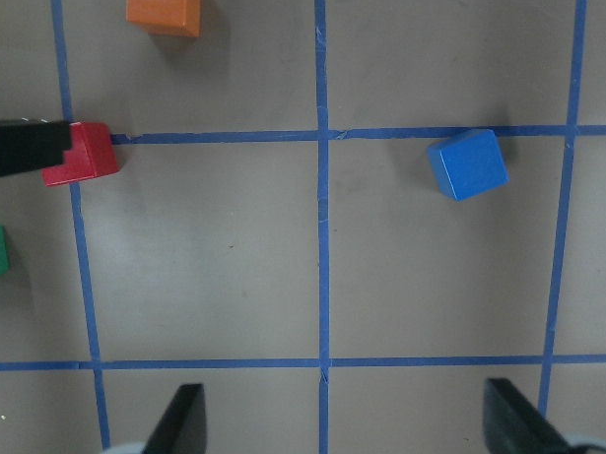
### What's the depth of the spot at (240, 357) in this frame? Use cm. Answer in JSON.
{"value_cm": 48.5}

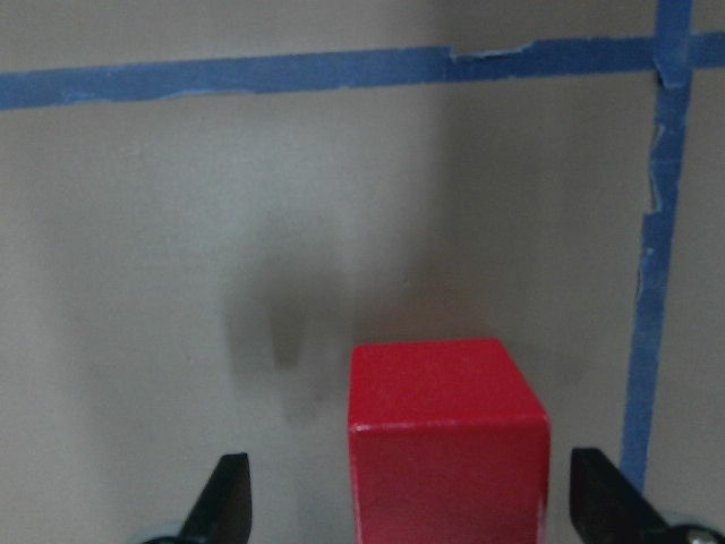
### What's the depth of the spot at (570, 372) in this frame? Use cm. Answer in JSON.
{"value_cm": 18.7}

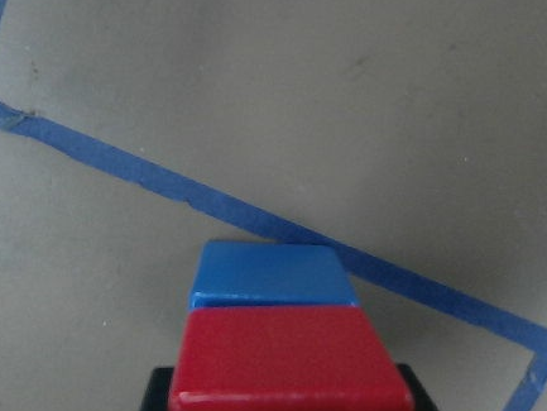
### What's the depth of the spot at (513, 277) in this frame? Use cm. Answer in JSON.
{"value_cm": 22.2}

